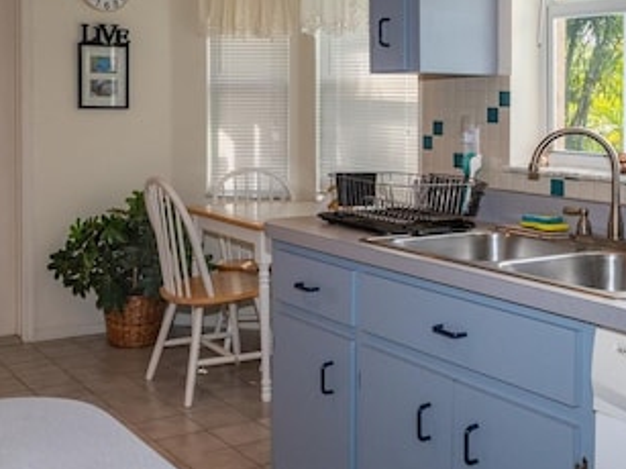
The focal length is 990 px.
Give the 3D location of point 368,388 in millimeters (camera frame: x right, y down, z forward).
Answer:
(141, 390, 2529)

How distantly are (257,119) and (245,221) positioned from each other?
4.45ft

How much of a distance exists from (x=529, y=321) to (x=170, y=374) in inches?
114

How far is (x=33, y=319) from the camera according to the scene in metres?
5.25

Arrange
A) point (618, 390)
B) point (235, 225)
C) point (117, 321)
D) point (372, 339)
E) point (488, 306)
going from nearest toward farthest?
point (618, 390)
point (488, 306)
point (372, 339)
point (235, 225)
point (117, 321)

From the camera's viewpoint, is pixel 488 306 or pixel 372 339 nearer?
pixel 488 306

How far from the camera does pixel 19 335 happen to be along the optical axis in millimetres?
5322

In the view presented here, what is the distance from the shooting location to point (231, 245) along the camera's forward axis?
206 inches

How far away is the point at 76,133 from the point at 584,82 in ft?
10.1

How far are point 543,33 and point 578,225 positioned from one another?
73cm

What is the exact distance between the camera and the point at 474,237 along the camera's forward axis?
9.06ft

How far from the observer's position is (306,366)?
278cm

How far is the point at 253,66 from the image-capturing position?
5.42 m

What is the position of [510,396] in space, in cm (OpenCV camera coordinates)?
(41, 34, 207)

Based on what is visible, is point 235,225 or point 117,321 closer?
point 235,225

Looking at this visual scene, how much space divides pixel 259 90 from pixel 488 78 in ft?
8.06

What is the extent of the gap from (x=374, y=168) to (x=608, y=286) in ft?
8.71

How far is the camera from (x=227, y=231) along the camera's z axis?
4.47 meters

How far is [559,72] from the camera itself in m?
3.08

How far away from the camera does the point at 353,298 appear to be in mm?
2575

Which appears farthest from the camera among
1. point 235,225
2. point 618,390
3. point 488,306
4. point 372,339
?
point 235,225

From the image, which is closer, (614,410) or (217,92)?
(614,410)

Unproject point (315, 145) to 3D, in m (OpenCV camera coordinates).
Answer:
(0.01, -0.47, 5.29)
